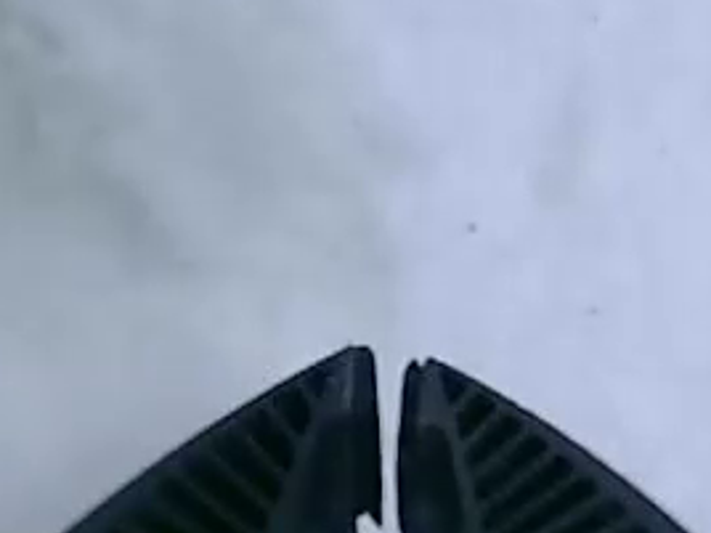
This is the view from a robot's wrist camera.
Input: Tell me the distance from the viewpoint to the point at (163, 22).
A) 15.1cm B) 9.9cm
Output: A
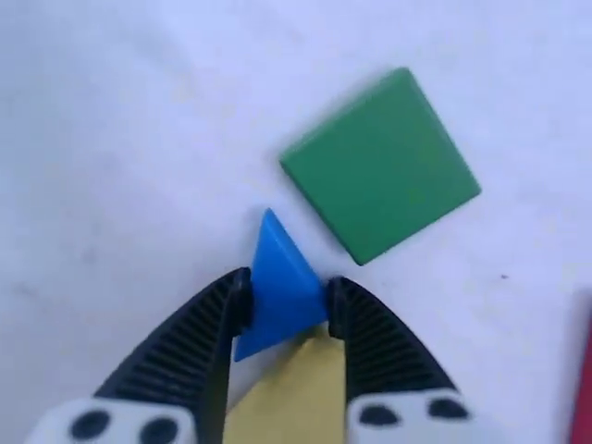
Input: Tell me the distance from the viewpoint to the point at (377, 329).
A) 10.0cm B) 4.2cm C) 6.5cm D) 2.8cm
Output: A
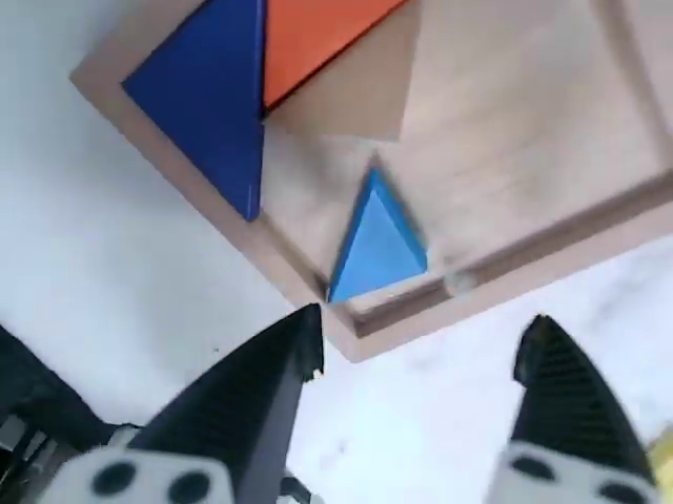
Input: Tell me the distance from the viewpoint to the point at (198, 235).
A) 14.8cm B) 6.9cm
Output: A
